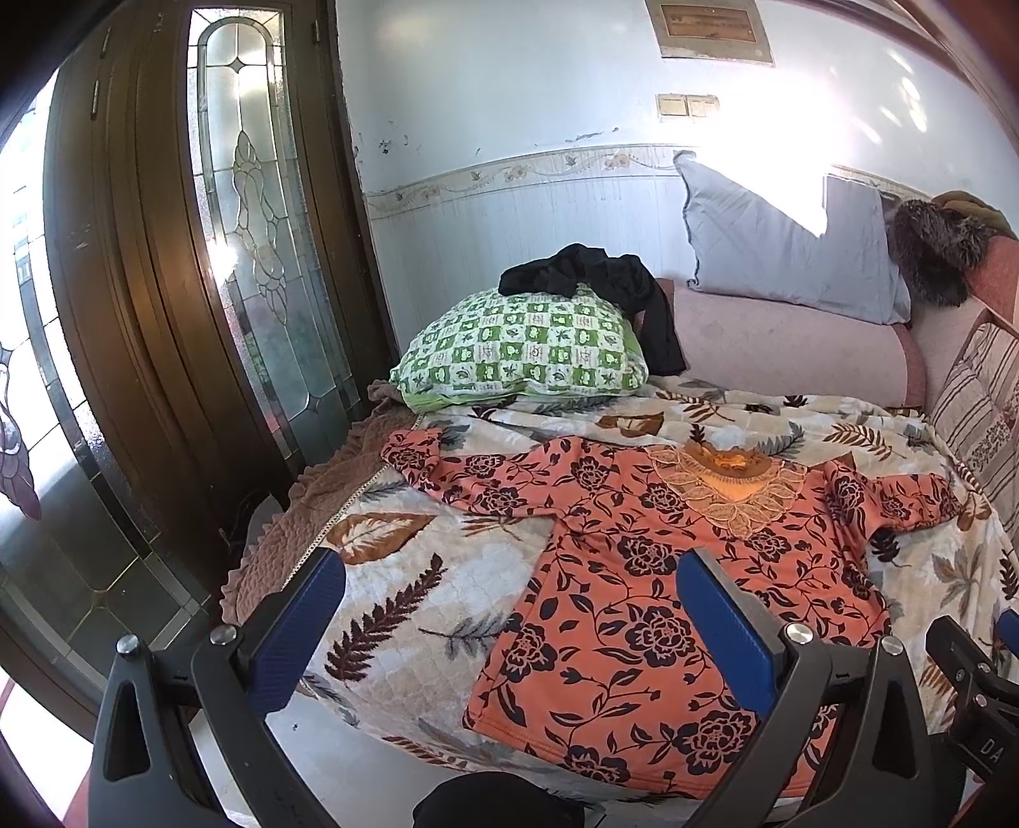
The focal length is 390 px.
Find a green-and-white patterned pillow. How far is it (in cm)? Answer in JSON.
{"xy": [493, 346], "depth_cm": 73.5}
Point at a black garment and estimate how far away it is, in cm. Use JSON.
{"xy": [621, 280], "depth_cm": 78.0}
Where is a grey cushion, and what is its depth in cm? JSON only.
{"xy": [751, 251], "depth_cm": 69.8}
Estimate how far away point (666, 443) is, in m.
0.633
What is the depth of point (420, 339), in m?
0.823
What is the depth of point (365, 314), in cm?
119.1
